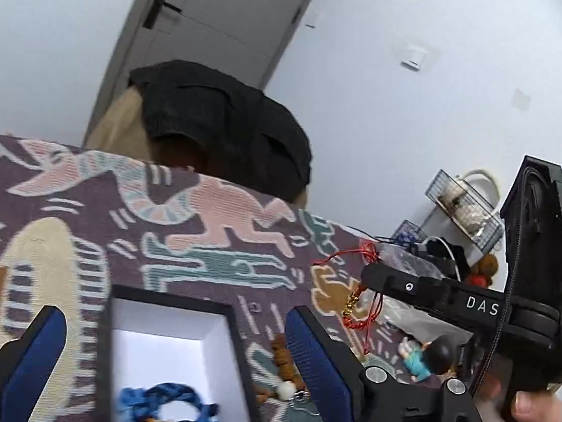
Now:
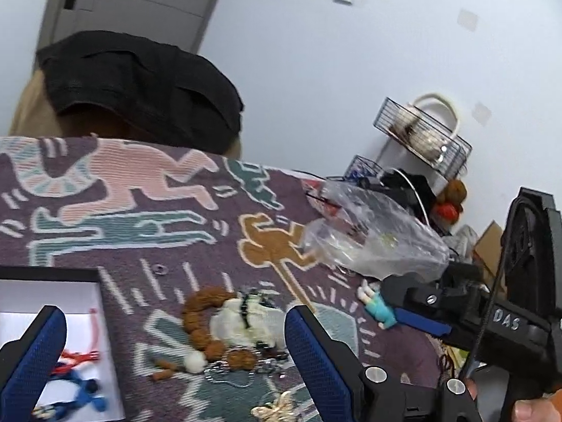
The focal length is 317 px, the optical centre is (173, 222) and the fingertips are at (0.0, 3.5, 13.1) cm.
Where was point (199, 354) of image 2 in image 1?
[289, 385]
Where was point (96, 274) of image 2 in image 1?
[226, 308]
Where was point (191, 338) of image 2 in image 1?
[280, 370]
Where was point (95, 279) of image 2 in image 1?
[224, 312]
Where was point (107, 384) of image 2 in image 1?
[229, 405]
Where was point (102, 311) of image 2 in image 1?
[232, 343]
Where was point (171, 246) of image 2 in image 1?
[261, 287]
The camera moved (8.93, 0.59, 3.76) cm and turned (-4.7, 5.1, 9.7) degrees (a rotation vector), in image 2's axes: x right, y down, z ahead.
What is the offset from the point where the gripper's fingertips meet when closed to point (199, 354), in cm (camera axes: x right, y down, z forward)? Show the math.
Match in image 1: (289, 385)
Lens distortion: too large to triangulate
Depth by eye ≈ 24.0 cm
Right of the camera ≈ 2.1 cm
Down from the camera ≈ 10.7 cm
From the fingertips = (right, down, depth) - fingertips = (2.1, 10.7, 24.0) - (0.0, 3.5, 13.1) = (2.1, 7.2, 10.9) cm
Between the fingers? no
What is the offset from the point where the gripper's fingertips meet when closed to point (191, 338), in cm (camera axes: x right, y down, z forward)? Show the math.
Match in image 1: (280, 370)
Lens distortion: too large to triangulate
Depth by eye ≈ 26.3 cm
Right of the camera ≈ 1.6 cm
Down from the camera ≈ 10.1 cm
From the fingertips = (right, down, depth) - fingertips = (1.6, 10.1, 26.3) - (0.0, 3.5, 13.1) = (1.6, 6.6, 13.2) cm
Between the fingers? no
